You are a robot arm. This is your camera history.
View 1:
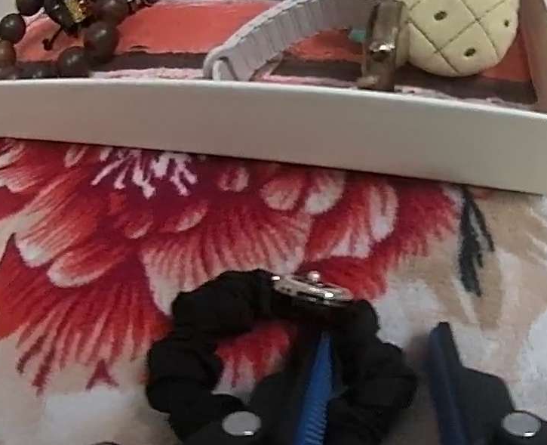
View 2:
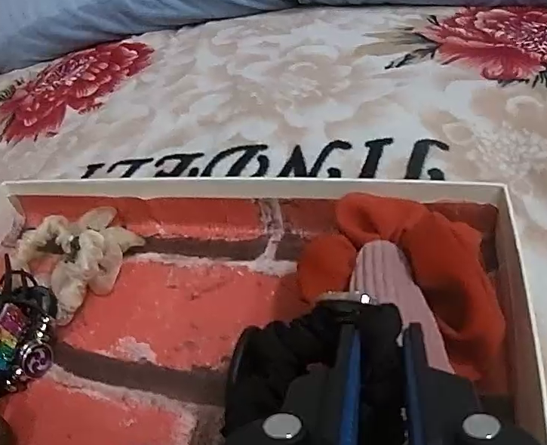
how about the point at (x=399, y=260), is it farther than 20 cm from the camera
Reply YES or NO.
NO

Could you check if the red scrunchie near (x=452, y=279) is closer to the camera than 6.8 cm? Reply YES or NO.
NO

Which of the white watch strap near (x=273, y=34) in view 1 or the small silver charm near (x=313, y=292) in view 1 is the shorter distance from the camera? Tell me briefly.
The small silver charm is nearer the lens.

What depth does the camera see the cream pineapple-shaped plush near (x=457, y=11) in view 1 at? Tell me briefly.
That's 15.9 cm.

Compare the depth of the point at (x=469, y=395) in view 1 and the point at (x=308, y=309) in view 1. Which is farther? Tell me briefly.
Farther: the point at (x=308, y=309) in view 1

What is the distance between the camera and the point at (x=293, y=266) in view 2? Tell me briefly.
Close to 23.3 cm.

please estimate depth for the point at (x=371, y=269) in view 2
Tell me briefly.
About 16.1 cm from the camera.

